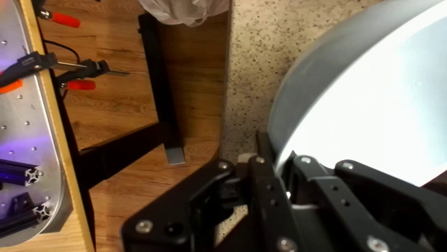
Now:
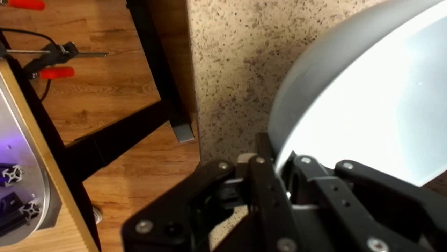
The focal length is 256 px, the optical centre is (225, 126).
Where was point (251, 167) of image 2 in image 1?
on the gripper
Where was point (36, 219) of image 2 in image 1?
[45, 222]
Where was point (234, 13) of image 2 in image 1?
[266, 60]
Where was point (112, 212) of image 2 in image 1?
hidden
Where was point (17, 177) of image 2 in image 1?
[36, 179]
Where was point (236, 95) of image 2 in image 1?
[259, 126]
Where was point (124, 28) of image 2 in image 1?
[132, 49]
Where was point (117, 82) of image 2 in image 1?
[116, 99]
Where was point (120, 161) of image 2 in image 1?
hidden
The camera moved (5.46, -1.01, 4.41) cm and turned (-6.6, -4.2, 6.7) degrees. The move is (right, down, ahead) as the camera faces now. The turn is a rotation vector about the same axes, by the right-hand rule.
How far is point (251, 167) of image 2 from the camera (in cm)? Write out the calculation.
Match in image 1: it moves with the camera, so can't triangulate
Estimated depth ≈ 12.1 cm
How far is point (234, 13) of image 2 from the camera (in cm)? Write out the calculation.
Match in image 1: (266, 60)
Lens distortion: small
With the camera's turn undone = (266, 60) rotated by (6.6, 4.2, -6.7) degrees = (277, 21)
Shift in x = 277 − 234 = 43 px
Pixels from centre = 277 − 225 = 52 px
Depth = (focal length × move right − pixels from centre × move ahead) / shift = (256 × 5.46 − 52 × 4.41) / 43 = (1397.76 − 229.32) / 43 = 1168.44 / 43 = 27.2 cm
